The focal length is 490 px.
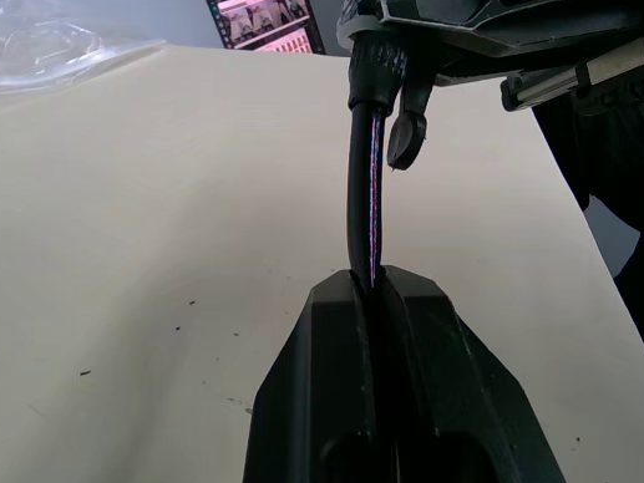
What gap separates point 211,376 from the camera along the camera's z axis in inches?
7.17

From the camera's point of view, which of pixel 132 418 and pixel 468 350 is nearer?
pixel 468 350

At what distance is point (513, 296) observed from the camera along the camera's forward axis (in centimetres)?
22.5

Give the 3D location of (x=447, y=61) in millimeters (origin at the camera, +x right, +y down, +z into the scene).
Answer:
(25, -36, 98)

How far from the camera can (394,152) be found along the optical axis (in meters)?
0.108

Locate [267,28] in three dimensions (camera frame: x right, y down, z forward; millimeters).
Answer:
(-106, -410, 935)

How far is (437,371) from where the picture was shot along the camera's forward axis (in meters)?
0.063

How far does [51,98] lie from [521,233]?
1.248ft

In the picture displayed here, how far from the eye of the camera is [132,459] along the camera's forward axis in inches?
6.08

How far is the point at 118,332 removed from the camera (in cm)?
19.7

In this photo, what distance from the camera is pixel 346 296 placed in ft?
0.263

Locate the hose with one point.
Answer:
(369, 218)

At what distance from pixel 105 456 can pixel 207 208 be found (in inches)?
5.81

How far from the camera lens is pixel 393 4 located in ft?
0.295

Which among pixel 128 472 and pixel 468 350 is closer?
pixel 468 350

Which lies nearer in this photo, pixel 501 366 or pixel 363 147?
pixel 501 366

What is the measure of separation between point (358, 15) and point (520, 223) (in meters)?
0.212

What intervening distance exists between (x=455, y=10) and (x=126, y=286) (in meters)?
0.183
